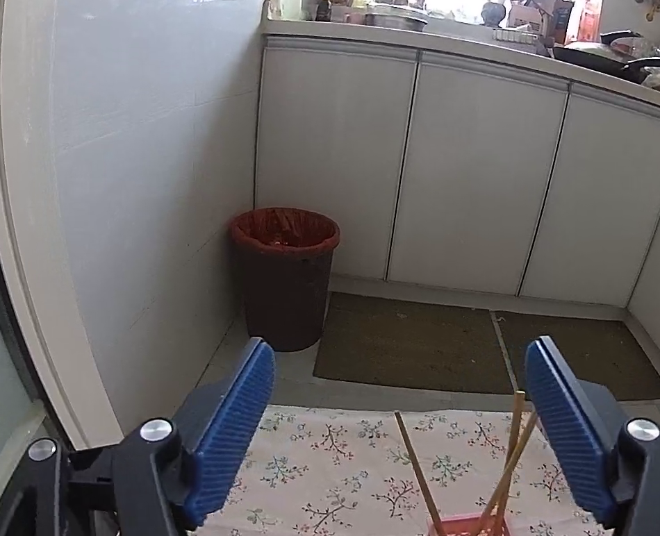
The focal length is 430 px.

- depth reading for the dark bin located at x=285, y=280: 97 cm
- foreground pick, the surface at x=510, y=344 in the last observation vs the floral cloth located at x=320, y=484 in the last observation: the floral cloth located at x=320, y=484 in the last observation
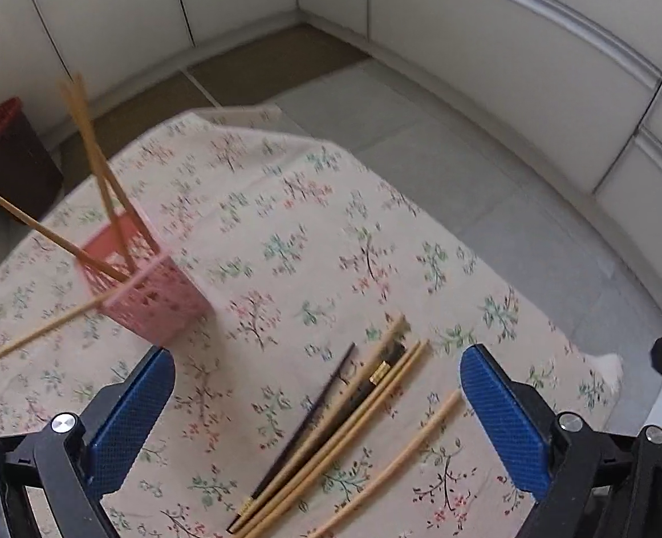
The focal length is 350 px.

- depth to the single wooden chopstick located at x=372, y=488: 24 cm
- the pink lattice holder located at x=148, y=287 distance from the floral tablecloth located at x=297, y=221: 17 cm
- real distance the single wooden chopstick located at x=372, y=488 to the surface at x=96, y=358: 29 cm
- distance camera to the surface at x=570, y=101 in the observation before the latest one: 92 cm
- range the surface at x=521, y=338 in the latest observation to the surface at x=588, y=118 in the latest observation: 50 cm
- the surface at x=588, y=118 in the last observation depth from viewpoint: 48 cm
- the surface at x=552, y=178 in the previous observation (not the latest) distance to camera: 103 cm
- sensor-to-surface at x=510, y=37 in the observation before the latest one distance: 126 cm
